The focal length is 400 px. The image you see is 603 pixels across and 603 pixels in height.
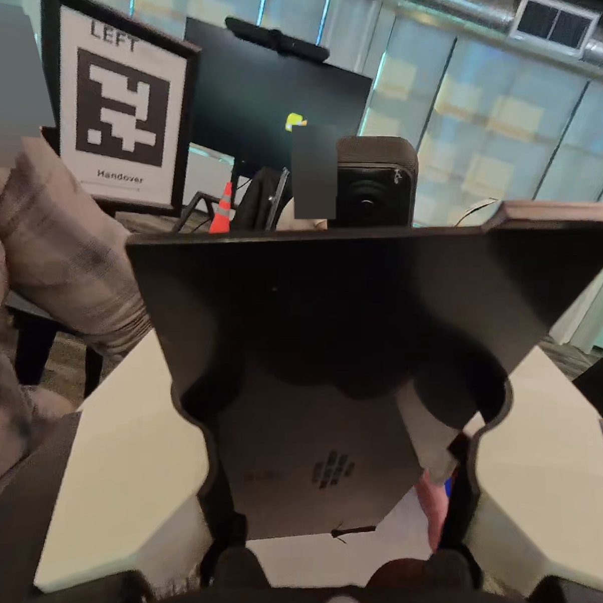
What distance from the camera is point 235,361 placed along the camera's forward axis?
3.05 inches

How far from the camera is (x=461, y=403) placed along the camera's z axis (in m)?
0.097

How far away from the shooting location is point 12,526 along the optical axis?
0.065 m

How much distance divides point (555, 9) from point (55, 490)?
195.58 inches

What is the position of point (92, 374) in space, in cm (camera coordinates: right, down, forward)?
(-46.7, 17.7, 95.0)

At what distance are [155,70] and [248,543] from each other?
2.563 feet

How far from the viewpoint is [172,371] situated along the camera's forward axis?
78 mm

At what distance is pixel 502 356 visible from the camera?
0.084m

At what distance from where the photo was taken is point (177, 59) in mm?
804

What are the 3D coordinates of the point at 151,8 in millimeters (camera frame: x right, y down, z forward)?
(-1653, -3251, 5185)

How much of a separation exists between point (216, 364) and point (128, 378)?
0.032m

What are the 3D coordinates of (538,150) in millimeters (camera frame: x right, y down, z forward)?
(2764, -1705, 4646)

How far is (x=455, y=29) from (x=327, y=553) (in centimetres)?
553.5

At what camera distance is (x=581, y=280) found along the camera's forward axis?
7.0cm

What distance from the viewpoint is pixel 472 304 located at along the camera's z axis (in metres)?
0.072

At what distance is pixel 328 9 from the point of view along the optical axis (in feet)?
15.435
